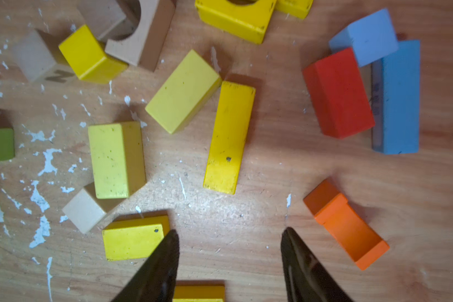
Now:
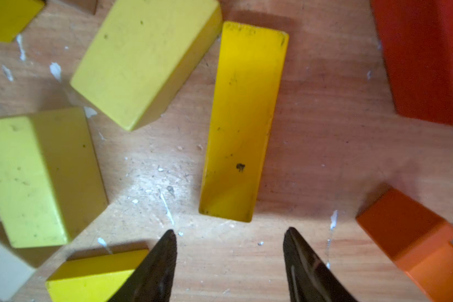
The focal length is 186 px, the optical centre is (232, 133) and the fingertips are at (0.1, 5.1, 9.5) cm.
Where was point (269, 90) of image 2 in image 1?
[245, 116]
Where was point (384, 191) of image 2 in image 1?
[320, 182]
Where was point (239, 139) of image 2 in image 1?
[228, 143]
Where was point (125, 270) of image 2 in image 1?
[153, 225]
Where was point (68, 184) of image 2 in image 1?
[131, 163]
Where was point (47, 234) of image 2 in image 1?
[118, 190]
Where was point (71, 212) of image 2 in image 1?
[131, 179]
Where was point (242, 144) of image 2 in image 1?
[230, 146]
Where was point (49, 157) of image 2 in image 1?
[125, 146]
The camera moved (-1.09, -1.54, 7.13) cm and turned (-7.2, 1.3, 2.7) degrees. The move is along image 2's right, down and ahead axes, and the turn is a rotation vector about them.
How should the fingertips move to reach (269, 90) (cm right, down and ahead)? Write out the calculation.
Same point in image 1: (245, 116)
Lens distortion: small
Corrected for the turn = (245, 116) rotated by (7.2, -1.3, -2.7) degrees = (240, 92)
Shift in x = 240 - 269 = -29 px
Pixels from centre = 240 - 232 = 8 px
Depth = (focal length * move right - pixels from centre * move ahead) / shift = (186 * (-1.09) - 8 * 7.13) / (-29) = (-202.74 - 57.04) / (-29) = -259.78 / (-29) = 9.0 cm
Right of the camera = (x - centre x) * depth / focal length = (269 - 232) * 9.0 / 186 = 1.8 cm
Down from the camera = (y - centre y) * depth / focal length = (90 - 133) * 9.0 / 186 = -2.1 cm
Offset = (right, down, depth) - fingertips = (1.8, -2.1, 9.0) - (0.1, 5.1, 9.5) = (1.7, -7.2, -0.5) cm
If I closed now, would that point be between the fingertips? no
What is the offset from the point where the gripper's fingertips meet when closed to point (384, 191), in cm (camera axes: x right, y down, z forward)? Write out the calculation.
Same point in image 1: (320, 182)
Lens distortion: small
Corrected for the turn = (320, 182) rotated by (7.2, -1.3, -2.7) degrees = (315, 153)
Shift in x = 315 - 384 = -69 px
Pixels from centre = 315 - 232 = 83 px
Depth = (focal length * move right - pixels from centre * move ahead) / shift = (186 * (-1.09) - 83 * 7.13) / (-69) = (-202.74 - 591.79) / (-69) = -794.53 / (-69) = 11.5 cm
Right of the camera ~ 9.4 cm
Down from the camera ~ 3.4 cm
Offset = (right, down, depth) - fingertips = (9.4, 3.4, 11.5) - (0.1, 5.1, 9.5) = (9.3, -1.7, 2.0) cm
If I closed now, would that point be between the fingertips? no
